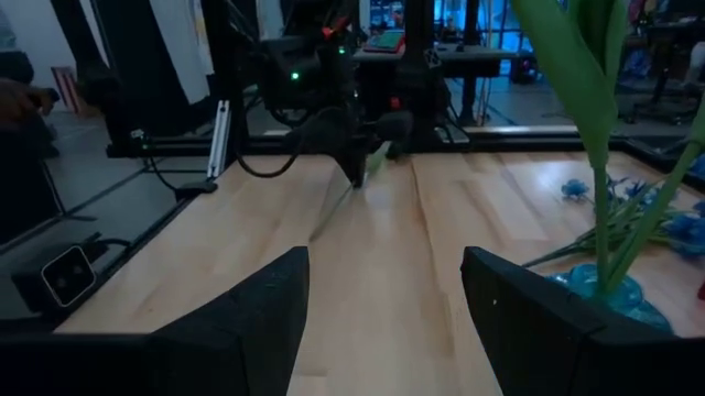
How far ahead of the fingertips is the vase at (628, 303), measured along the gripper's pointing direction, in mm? 56 mm in the pointing direction.
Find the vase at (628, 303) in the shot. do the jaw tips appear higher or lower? The jaw tips are higher in the shot.
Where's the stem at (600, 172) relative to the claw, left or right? Right, as far as I can tell.
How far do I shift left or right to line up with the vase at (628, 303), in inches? Best guess: 5.1 in right.
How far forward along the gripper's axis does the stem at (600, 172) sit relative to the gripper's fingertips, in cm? 4.7 cm ahead.
